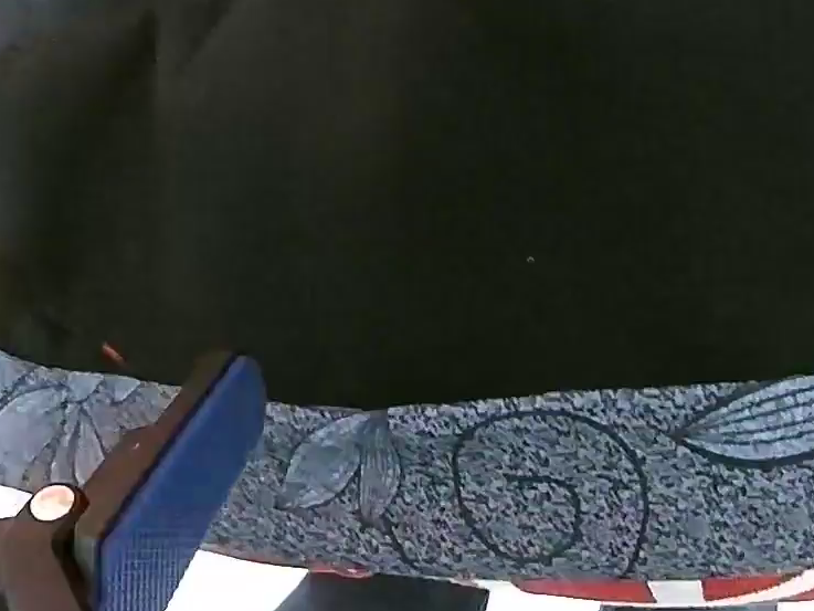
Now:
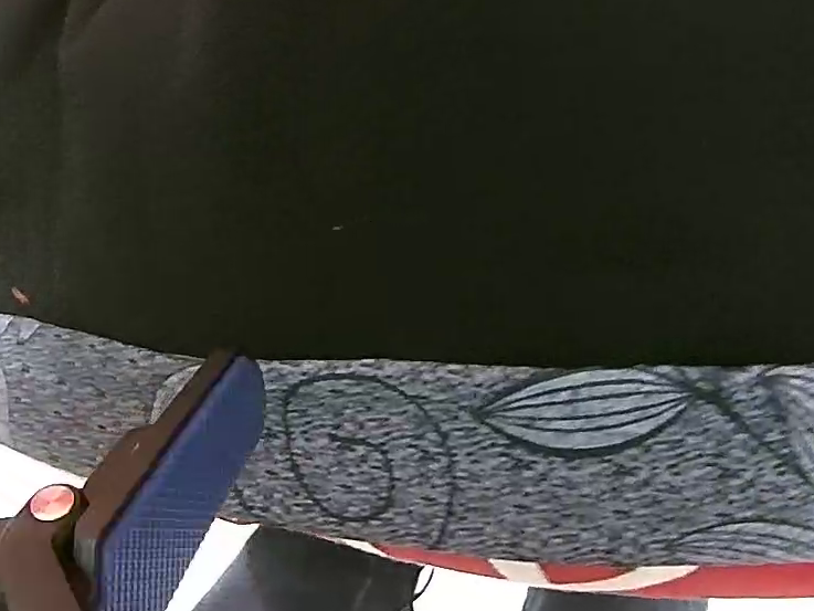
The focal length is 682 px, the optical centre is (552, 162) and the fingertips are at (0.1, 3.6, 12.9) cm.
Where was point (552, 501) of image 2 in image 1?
[749, 514]
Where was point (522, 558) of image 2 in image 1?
[700, 576]
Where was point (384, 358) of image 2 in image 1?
[570, 390]
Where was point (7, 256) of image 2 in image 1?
[86, 307]
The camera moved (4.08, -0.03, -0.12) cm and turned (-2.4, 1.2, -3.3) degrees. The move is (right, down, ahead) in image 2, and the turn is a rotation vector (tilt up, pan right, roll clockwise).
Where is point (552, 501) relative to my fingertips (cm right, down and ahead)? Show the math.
Match in image 1: (749, 514)
Lens distortion: too large to triangulate
Estimated depth ≈ 15.5 cm
Right of the camera ≈ 0.0 cm
Down from the camera ≈ 8.5 cm
From the fingertips = (right, down, depth) − fingertips = (0.0, 8.5, 15.5) − (0.1, 3.6, 12.9) = (-0.1, 4.9, 2.6) cm
Is that point where the fingertips would close? no
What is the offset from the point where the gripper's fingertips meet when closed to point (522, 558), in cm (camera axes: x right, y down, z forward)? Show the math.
Match in image 1: (700, 576)
Lens distortion: too large to triangulate
Estimated depth ≈ 15.7 cm
Right of the camera ≈ -0.8 cm
Down from the camera ≈ 10.4 cm
From the fingertips = (right, down, depth) − fingertips = (-0.8, 10.4, 15.7) − (0.1, 3.6, 12.9) = (-0.9, 6.8, 2.8) cm
Is that point where the fingertips would close? no
